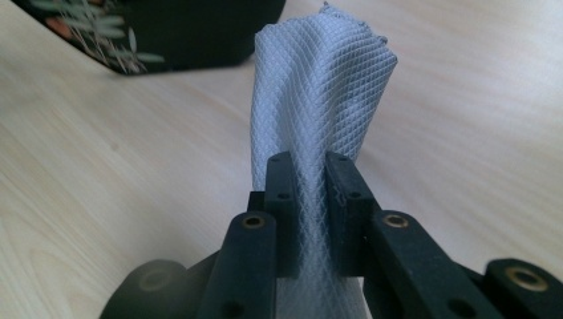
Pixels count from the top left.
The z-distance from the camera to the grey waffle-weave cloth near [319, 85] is 97 mm.
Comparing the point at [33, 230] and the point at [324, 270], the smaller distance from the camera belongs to the point at [324, 270].
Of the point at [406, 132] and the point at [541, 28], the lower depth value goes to the point at [406, 132].
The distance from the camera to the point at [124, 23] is 204 mm.
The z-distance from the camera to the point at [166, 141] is 215 mm.
